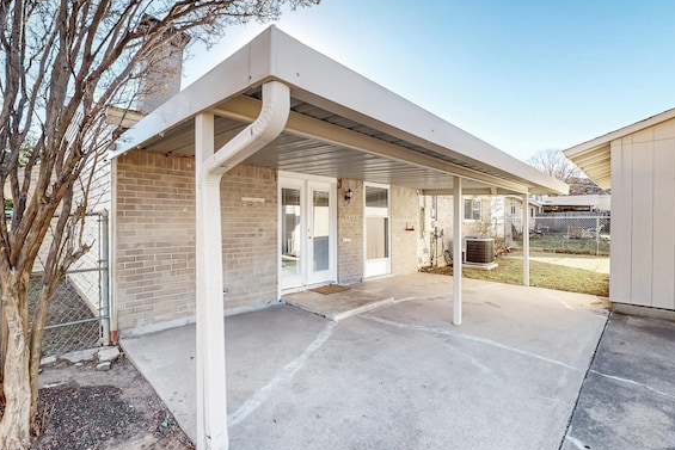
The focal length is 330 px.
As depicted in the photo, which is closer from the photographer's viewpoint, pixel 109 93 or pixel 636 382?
pixel 109 93

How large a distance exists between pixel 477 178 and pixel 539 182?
5.09 ft

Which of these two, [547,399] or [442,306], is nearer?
[547,399]

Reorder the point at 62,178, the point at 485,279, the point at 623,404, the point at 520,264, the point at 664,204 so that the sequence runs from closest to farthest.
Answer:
the point at 62,178 → the point at 623,404 → the point at 664,204 → the point at 485,279 → the point at 520,264

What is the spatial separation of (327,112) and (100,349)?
12.1 feet

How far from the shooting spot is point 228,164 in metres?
1.80

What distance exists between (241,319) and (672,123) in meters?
7.04

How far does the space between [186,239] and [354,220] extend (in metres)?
3.62

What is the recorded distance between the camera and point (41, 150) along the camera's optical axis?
2.36 metres

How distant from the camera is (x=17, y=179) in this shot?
2270 millimetres

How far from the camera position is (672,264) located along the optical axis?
4.74 meters

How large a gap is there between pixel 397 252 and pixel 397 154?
525 centimetres

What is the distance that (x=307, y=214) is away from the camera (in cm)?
633

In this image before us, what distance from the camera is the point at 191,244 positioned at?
4.58 meters

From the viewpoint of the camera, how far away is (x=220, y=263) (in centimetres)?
190

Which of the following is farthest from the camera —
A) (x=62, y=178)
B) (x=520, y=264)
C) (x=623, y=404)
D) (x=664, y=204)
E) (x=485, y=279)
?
(x=520, y=264)

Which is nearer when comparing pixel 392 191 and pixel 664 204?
pixel 664 204

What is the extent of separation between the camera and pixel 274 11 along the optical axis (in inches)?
143

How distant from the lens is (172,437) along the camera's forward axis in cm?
228

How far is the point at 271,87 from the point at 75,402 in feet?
9.71

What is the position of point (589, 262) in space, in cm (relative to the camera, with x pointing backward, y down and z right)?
(-1047, 121, 827)

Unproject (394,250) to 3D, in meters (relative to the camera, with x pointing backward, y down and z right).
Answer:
(-8.41, 0.64, 1.49)

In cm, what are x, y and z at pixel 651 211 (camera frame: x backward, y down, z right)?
(-488, -21, 485)
